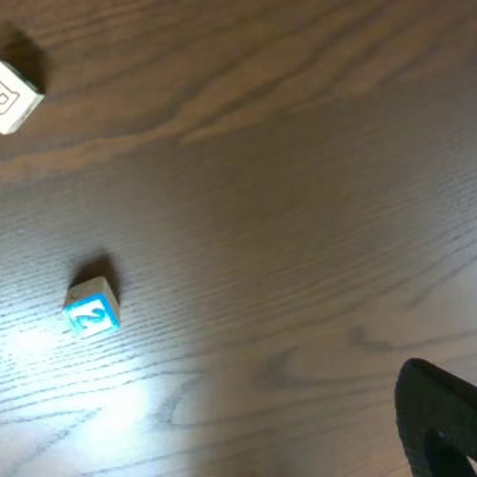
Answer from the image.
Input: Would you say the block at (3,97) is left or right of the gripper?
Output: Relative to the end effector, the block at (3,97) falls on the left.
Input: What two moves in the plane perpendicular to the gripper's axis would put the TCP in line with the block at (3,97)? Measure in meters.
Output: To line the gripper up with the block at (3,97) in its own frame, it should move 0.100 meters left and 0.043 meters up.
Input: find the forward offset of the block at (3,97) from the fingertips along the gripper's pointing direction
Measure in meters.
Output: In the pointing direction, the distance still to close between the jaws and the block at (3,97) is 0.177 meters.
